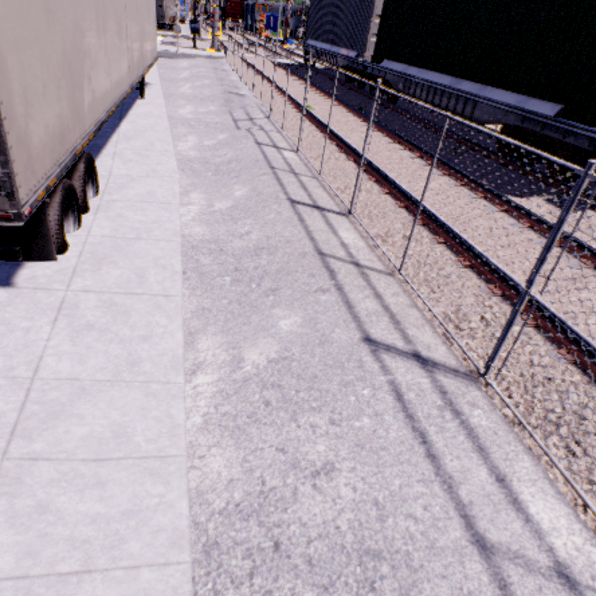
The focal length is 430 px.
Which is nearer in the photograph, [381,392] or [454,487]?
[454,487]

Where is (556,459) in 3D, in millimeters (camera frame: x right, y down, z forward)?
(2090, 1315, 3689)

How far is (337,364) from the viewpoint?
14.4 ft

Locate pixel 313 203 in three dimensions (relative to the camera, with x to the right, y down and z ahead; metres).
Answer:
(0.26, -1.79, 8.11)

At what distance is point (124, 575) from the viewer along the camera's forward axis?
7.79 ft

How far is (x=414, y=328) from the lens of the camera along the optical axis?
5.11 m

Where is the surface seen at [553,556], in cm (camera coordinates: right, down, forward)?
(171, 174, 307)

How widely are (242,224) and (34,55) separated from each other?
3987mm

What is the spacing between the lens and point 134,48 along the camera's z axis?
411 inches

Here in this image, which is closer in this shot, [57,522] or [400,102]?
[57,522]

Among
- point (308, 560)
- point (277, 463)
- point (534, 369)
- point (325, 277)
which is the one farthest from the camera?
point (325, 277)

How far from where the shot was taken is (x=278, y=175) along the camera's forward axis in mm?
9292

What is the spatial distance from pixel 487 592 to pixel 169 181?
723cm

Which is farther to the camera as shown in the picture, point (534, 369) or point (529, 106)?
point (529, 106)

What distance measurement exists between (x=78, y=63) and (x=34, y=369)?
14.3 ft

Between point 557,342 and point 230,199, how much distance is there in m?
6.08

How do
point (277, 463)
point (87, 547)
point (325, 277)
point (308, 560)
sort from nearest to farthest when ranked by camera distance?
point (87, 547)
point (308, 560)
point (277, 463)
point (325, 277)

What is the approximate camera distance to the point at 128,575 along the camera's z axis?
2379 mm

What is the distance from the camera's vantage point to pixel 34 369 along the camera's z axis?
3.52 metres

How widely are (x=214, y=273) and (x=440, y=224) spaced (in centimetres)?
367

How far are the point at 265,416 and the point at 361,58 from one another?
20.8 meters

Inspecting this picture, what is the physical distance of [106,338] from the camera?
3.97 metres

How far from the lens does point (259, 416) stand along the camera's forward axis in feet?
12.3
